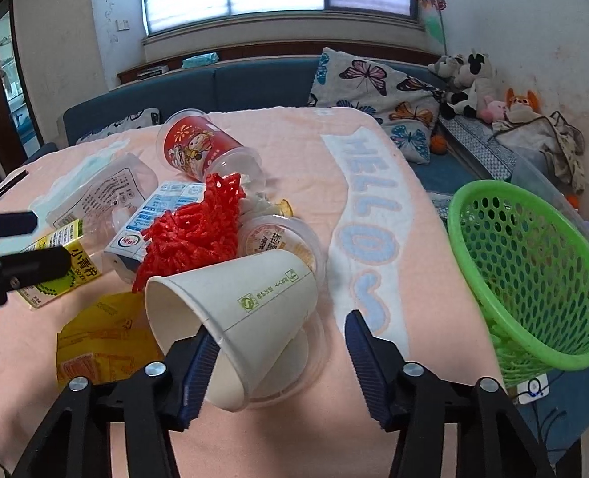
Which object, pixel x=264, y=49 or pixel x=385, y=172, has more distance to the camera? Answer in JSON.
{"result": "pixel x=264, y=49"}
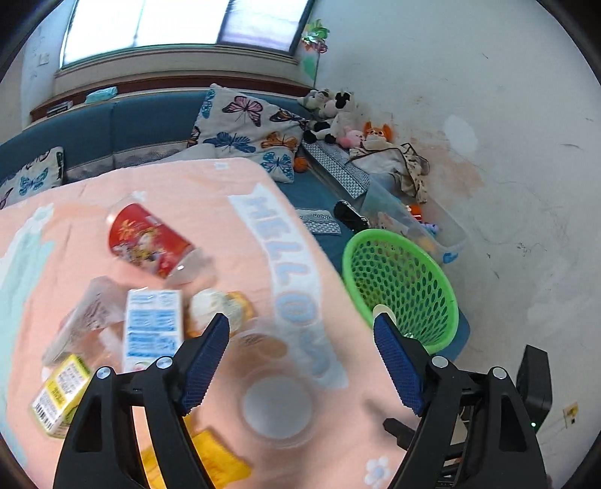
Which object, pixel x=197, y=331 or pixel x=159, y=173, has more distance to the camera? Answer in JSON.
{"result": "pixel x=159, y=173"}
